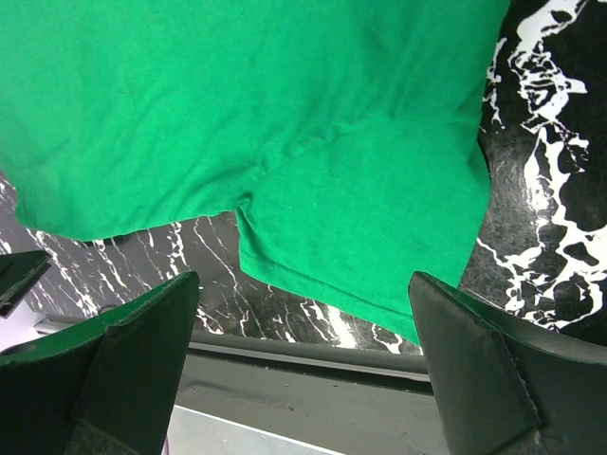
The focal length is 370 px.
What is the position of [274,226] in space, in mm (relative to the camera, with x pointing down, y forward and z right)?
(-4, 291, -26)

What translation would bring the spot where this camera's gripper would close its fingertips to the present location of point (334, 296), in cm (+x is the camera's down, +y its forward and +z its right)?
(3.2, 14.9, 2.3)

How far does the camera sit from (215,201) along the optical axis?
30.4cm

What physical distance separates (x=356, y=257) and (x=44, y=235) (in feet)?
1.542

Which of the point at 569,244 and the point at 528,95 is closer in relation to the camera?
the point at 528,95

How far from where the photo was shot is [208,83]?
0.829 ft

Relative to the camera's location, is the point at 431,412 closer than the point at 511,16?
No

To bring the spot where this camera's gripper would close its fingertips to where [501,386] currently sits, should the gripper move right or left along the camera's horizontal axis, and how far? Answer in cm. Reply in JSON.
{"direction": "right", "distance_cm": 4.4}

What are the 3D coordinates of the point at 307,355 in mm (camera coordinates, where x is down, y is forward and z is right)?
(122, 364, 0)

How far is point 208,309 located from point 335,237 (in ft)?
0.667

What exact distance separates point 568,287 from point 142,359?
8.83 inches

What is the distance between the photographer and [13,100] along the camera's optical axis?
375 mm

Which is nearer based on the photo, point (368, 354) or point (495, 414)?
point (495, 414)

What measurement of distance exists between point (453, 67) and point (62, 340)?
18.7 centimetres

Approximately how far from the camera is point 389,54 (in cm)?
19.0

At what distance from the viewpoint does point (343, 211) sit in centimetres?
25.5

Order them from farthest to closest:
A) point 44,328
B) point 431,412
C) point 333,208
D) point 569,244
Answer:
point 44,328, point 431,412, point 333,208, point 569,244

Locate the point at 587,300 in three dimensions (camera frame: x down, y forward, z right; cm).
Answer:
(3.9, 20.9, 16.0)

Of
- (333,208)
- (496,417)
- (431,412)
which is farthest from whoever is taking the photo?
(431,412)

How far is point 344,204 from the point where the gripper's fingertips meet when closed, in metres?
0.112

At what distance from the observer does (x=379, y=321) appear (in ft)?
0.940

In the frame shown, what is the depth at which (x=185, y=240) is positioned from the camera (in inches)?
14.19

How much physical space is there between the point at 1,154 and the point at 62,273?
185mm

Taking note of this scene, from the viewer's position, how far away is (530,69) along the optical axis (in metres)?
0.169

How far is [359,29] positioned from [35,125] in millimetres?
361

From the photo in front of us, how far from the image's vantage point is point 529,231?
0.206 meters

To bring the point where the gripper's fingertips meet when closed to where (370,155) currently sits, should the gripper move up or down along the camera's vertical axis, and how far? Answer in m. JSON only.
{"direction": "up", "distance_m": 0.065}
